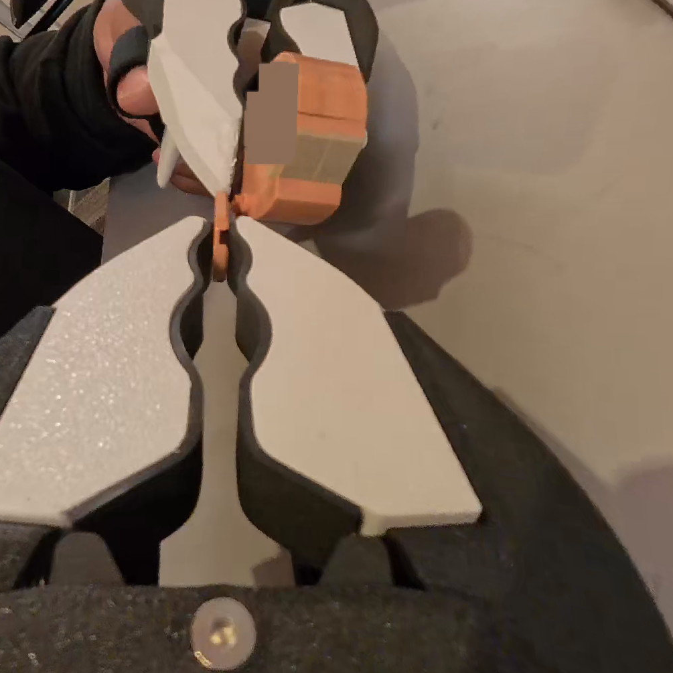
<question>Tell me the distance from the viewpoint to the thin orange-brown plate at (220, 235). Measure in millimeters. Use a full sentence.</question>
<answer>From the lens, the thin orange-brown plate at (220, 235) is about 119 millimeters away.</answer>
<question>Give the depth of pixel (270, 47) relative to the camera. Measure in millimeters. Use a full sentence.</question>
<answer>Pixel (270, 47) appears at a camera distance of 177 millimeters.</answer>
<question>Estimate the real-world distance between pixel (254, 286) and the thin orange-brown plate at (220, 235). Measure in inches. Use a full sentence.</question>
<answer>The straight-line distance between pixel (254, 286) and the thin orange-brown plate at (220, 235) is 1.0 inches.</answer>
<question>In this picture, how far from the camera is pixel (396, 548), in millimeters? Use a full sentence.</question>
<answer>The estimated depth of pixel (396, 548) from the camera is 68 millimeters.</answer>
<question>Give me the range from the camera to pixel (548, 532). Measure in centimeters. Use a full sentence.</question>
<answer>Pixel (548, 532) appears at a camera distance of 7.3 centimeters.</answer>
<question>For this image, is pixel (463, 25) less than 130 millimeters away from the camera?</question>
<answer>No</answer>
